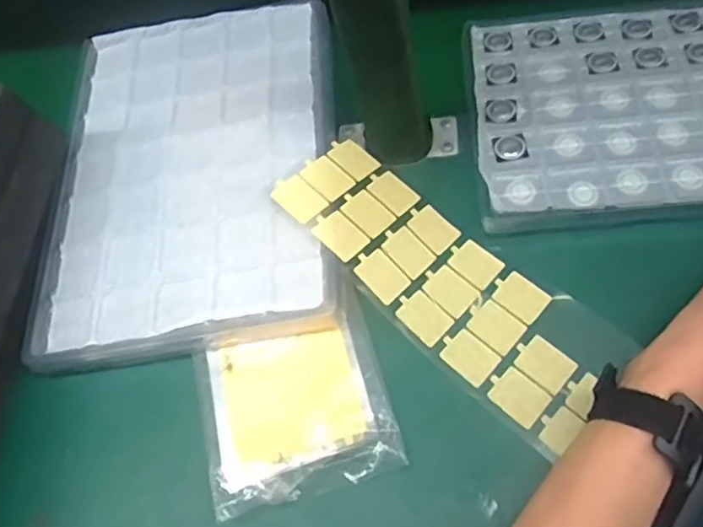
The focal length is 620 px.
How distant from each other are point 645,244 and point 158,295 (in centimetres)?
35.5

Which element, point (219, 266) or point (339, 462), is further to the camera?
point (219, 266)

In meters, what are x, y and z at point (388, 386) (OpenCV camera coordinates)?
(0.027, 0.082, 0.416)

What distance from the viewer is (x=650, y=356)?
1.078 ft

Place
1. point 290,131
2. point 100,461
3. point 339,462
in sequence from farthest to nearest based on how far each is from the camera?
point 290,131
point 100,461
point 339,462

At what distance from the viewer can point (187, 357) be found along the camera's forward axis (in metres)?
0.457

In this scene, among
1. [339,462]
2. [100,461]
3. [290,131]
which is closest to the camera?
[339,462]

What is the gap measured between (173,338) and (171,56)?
268 millimetres

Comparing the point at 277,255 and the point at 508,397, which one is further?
the point at 277,255

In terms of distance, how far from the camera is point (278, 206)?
1.511ft

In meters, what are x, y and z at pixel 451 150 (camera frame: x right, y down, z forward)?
(0.083, -0.093, 0.496)

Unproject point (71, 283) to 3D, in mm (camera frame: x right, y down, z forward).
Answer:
(-205, 14, 486)

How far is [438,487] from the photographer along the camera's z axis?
391 millimetres

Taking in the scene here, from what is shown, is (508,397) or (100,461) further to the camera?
(100,461)

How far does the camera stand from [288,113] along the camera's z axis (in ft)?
1.649

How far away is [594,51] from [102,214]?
432 mm

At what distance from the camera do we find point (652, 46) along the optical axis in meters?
0.496

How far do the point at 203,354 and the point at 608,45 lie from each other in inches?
16.60

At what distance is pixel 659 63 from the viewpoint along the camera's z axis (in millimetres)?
485

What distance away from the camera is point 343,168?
1.556ft

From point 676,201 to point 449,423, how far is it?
227mm

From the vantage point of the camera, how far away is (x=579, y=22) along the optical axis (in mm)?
531

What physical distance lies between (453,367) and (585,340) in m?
0.093
